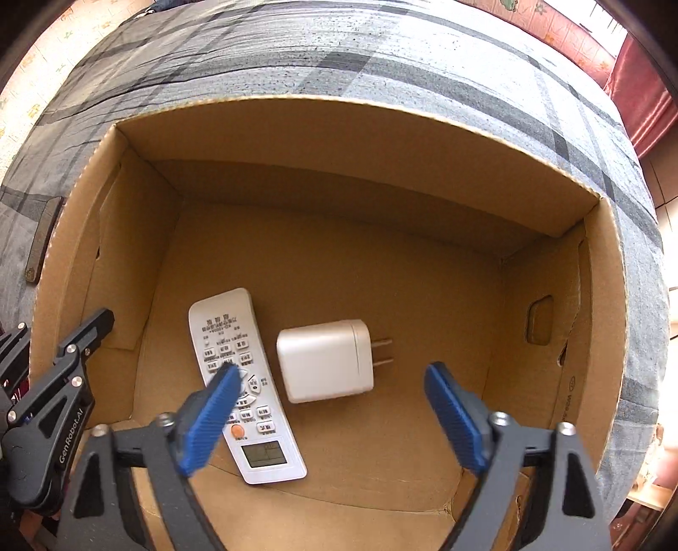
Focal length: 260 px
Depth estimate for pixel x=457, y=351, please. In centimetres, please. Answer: Estimated at 16.8 centimetres.
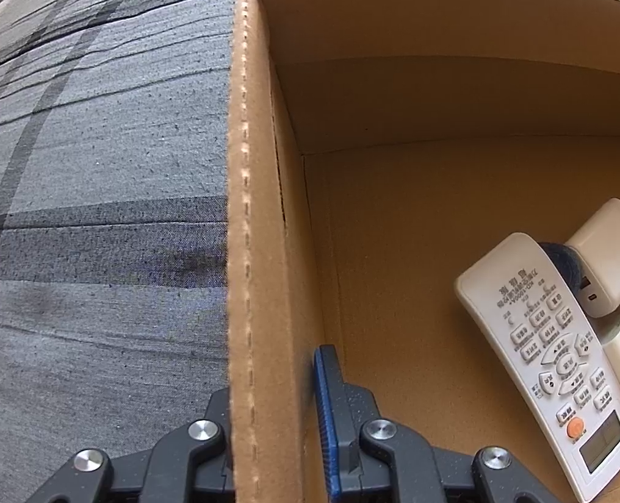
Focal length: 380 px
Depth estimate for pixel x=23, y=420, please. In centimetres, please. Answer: Estimated at 16.0 centimetres.
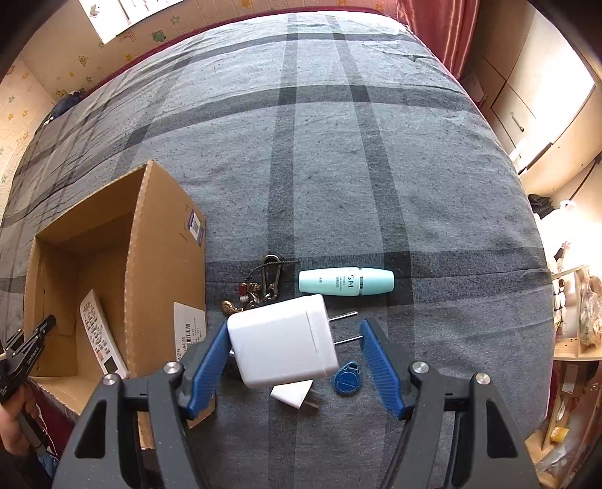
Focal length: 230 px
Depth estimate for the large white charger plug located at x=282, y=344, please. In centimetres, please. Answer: Estimated at 10.3 centimetres.
